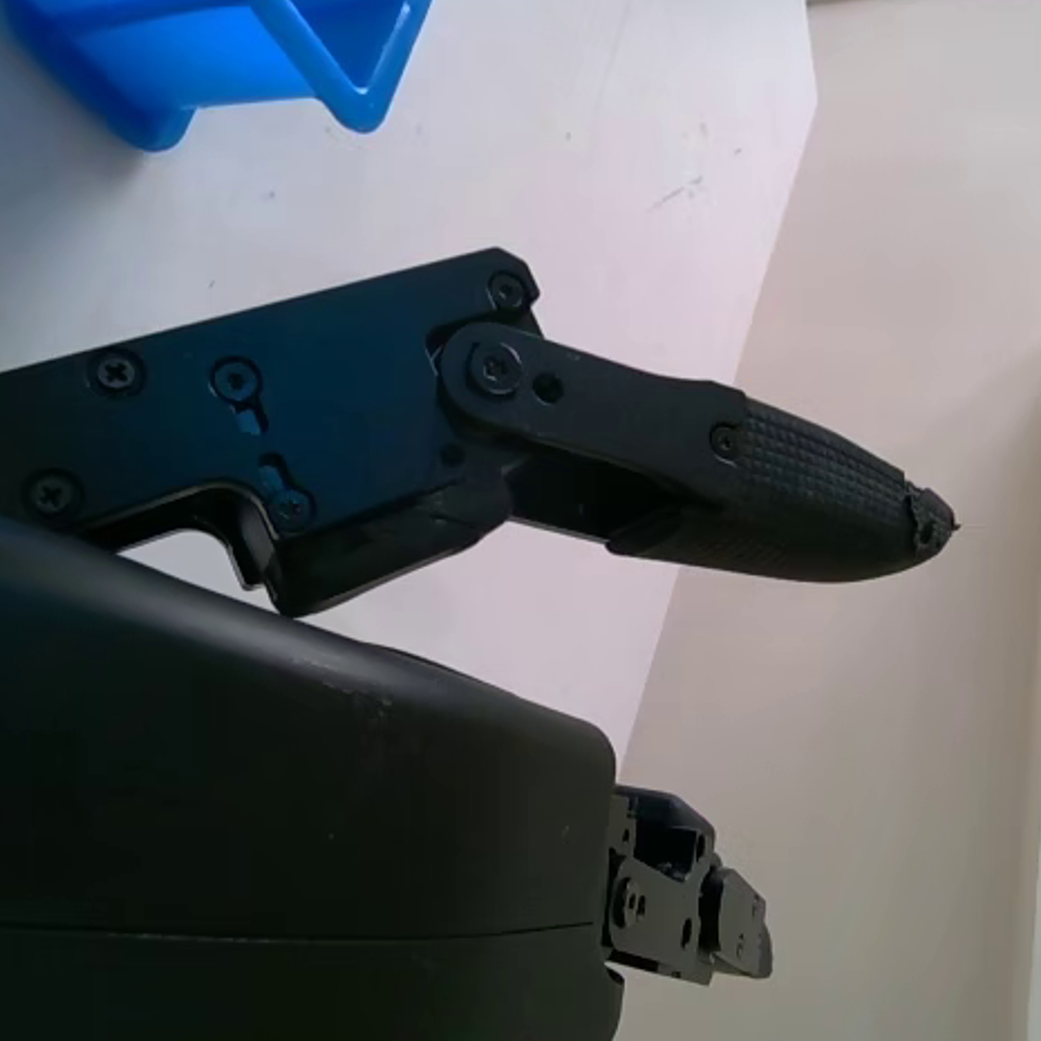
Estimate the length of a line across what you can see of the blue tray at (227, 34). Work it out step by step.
Actual size ≈ 8.4 cm
Edges: (36, 59), (408, 59)
Size in the image = 408 - 36 = 372 px
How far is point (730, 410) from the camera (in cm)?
9.4
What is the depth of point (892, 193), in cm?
77.4
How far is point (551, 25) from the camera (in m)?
0.372
